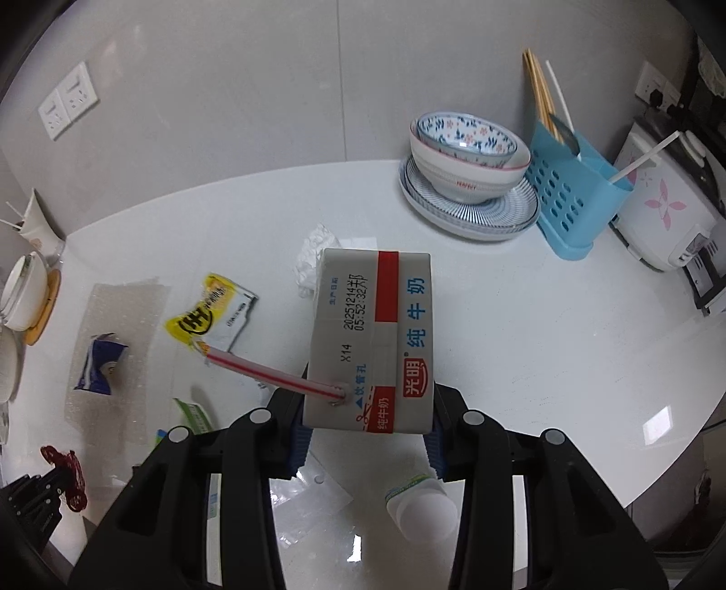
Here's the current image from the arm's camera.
How far away does pixel (234, 188) sit from the point where this was shot? Tell me briefly.
Its depth is about 38.2 cm.
How far away does pixel (410, 383) sit from the point where this was shot? Tell me briefly.
Its depth is about 8.0 cm.
How far away does pixel (240, 102) sit from the point where this was shot? Tell me briefly.
Its depth is about 28.3 cm.
How far away does pixel (336, 166) sit from the point where this was shot? Tell me briefly.
Its depth is about 39.8 cm.
How far away does pixel (572, 366) sit from the point where this was shot? Tell me briefly.
Its depth is about 23.8 cm.
How far away does pixel (540, 131) sit from the point where this was shot? Tell me briefly.
Its depth is about 27.1 cm.
Estimate the camera's range to pixel (385, 359). Tell me briefly.
Maybe 8.3 cm.
